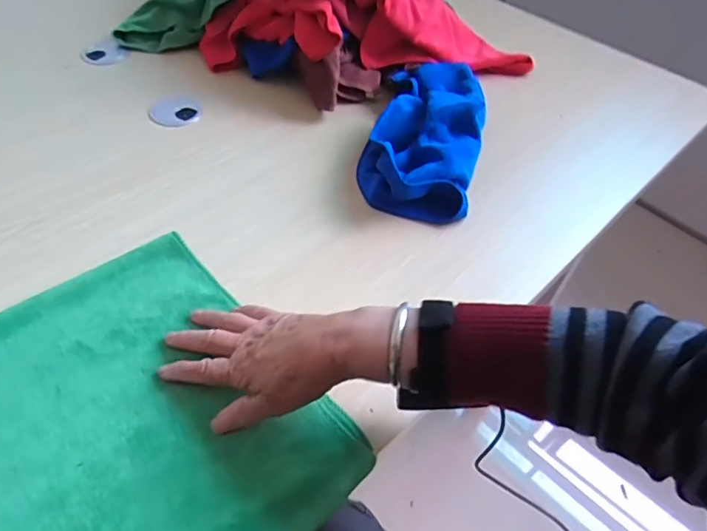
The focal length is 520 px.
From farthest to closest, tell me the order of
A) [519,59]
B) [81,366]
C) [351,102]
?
[519,59]
[351,102]
[81,366]

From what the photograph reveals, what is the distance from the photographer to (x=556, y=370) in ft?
0.992

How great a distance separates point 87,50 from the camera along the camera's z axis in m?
0.783

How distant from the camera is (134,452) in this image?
38.2cm

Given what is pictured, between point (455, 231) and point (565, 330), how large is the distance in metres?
0.289

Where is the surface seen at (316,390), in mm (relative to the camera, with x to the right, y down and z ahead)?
(-26, 89, 365)

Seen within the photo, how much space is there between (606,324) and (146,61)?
765 millimetres

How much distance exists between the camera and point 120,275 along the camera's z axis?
48.9 centimetres

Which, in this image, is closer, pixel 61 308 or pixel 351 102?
pixel 61 308

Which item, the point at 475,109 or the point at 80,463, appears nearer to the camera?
the point at 80,463

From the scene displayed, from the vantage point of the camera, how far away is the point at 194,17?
80.5 centimetres

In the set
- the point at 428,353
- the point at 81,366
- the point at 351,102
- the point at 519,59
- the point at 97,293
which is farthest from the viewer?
the point at 519,59

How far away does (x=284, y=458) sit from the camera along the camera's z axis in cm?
38.5

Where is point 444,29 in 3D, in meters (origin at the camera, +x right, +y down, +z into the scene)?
(0.139, -0.360, 0.789)

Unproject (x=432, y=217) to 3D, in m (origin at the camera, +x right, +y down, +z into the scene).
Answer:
(0.089, -0.054, 0.581)

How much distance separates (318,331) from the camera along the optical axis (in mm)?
372

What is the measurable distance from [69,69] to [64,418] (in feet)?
1.960

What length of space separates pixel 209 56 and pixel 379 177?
36.6 cm

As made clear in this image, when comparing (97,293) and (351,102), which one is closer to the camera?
(97,293)

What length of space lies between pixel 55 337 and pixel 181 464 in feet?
0.549

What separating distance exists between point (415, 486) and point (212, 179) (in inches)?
23.09

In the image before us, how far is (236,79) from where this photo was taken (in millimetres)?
769

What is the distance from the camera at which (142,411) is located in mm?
404
